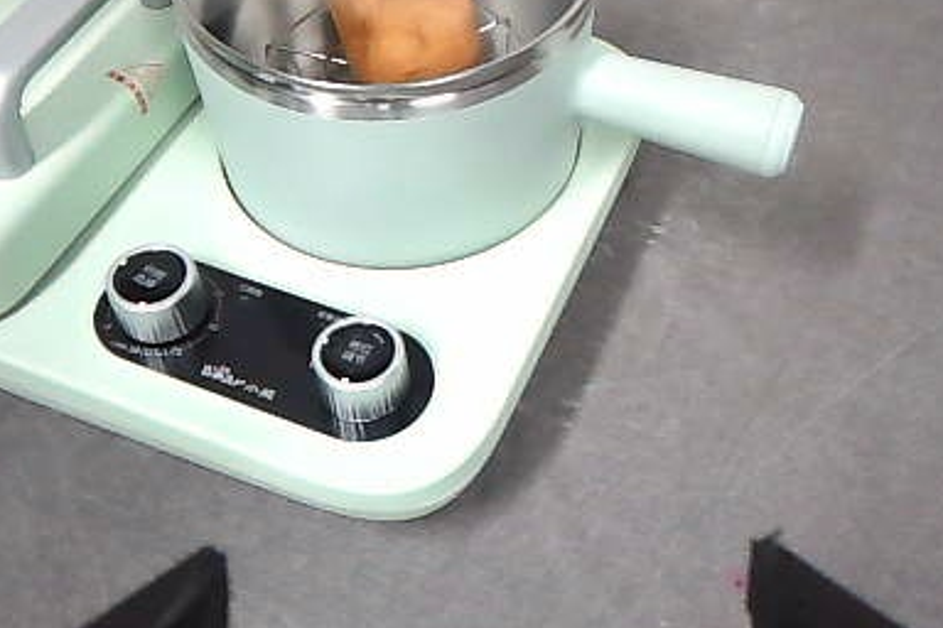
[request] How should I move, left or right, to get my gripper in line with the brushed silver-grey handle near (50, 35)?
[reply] left
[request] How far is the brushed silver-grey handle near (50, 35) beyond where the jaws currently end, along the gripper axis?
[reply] 31.2 centimetres
